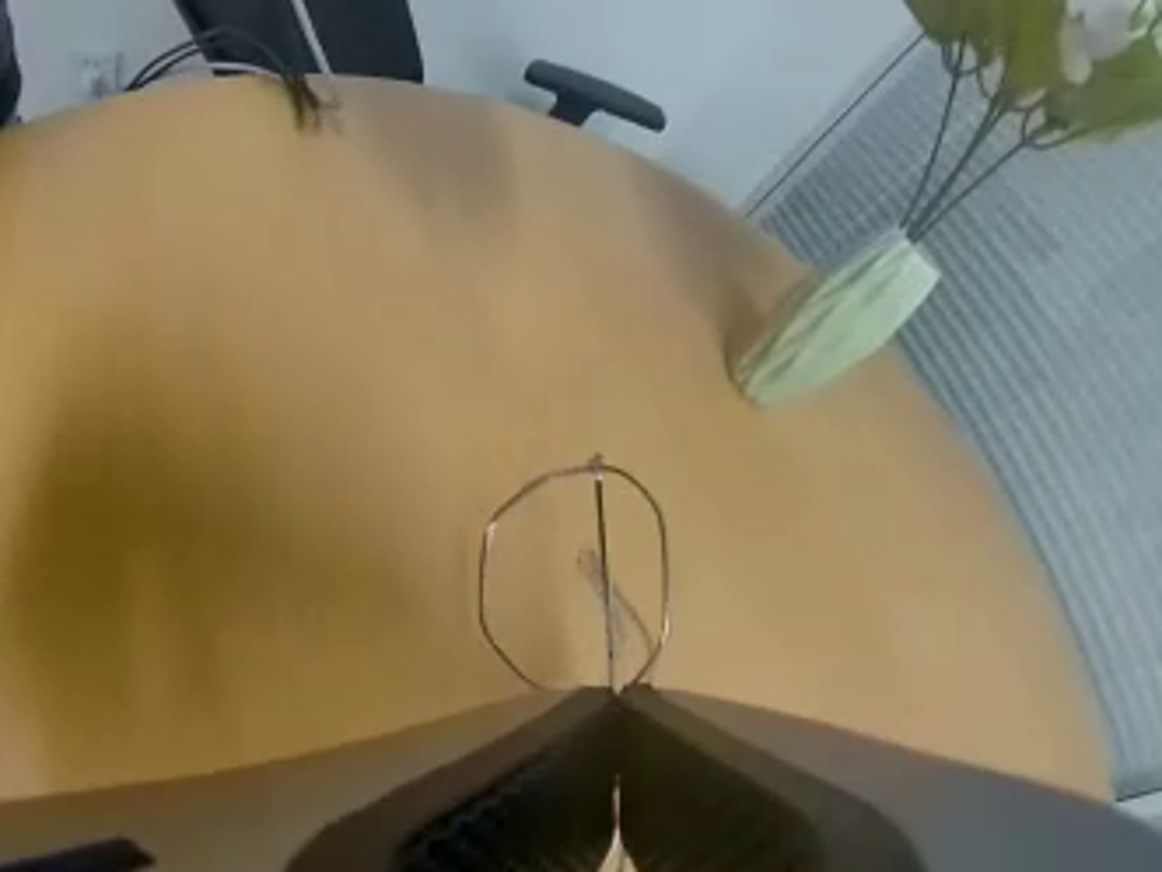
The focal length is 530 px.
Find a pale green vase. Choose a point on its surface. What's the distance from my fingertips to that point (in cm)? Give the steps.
Where the fingertips would meet: pixel (581, 680), depth: about 10.7 cm
Pale green vase: pixel (841, 316), depth: about 25.4 cm
Ahead = object depth - fingertip depth = 25.4 - 10.7 = 14.7 cm
Right of the fingertips: about 12.3 cm
Down from the fingertips: about -11.1 cm
Total distance = sqrt(ahead^2 + right^2 + down^2) = sqrt(14.7^2 + 12.3^2 + (-11.1)^2) = 22.1 cm
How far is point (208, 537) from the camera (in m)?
0.12
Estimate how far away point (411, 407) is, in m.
0.18
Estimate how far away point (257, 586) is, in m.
0.12
